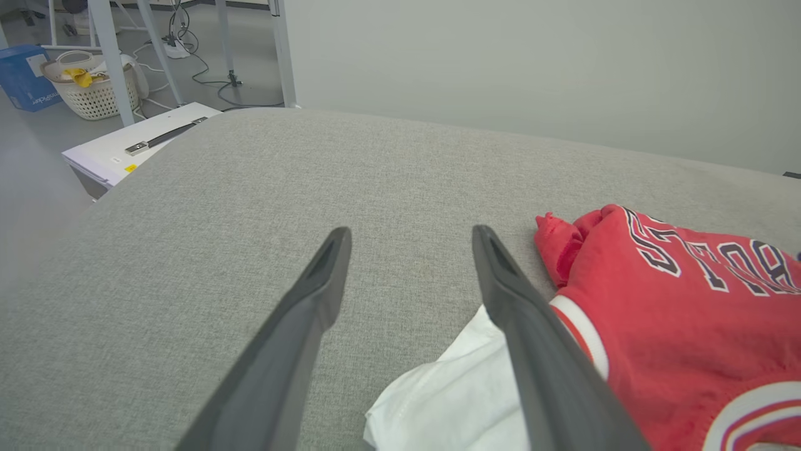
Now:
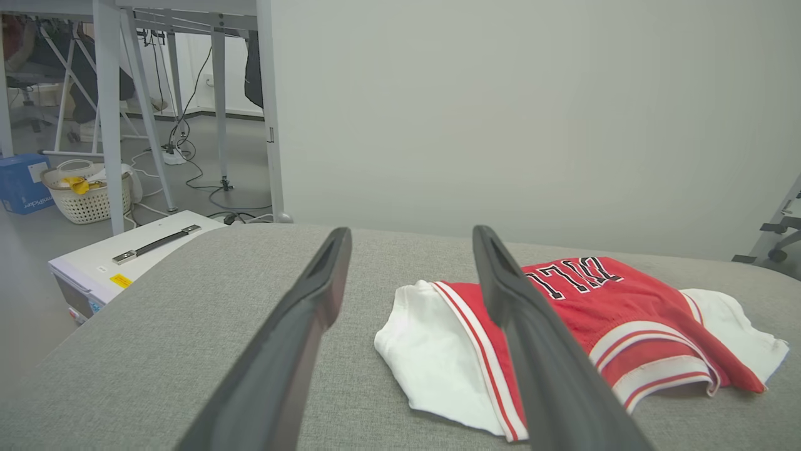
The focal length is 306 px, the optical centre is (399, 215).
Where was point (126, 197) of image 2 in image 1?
[132, 92]
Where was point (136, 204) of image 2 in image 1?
[144, 100]
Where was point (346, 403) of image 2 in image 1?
[372, 279]
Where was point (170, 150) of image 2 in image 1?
[172, 42]
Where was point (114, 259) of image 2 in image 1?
[126, 150]
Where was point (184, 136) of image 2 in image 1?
[185, 27]
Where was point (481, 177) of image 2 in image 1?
[521, 64]
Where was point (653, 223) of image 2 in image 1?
[706, 130]
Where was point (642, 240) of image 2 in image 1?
[690, 148]
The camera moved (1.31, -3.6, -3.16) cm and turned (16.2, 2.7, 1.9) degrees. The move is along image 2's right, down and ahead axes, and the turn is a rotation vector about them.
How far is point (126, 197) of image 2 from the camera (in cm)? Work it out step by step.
Match in image 1: (132, 92)
Lens distortion: too large to triangulate
Depth ≈ 105.4 cm
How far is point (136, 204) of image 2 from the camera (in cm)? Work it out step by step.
Match in image 1: (144, 100)
Lens distortion: too large to triangulate
Depth ≈ 113.2 cm
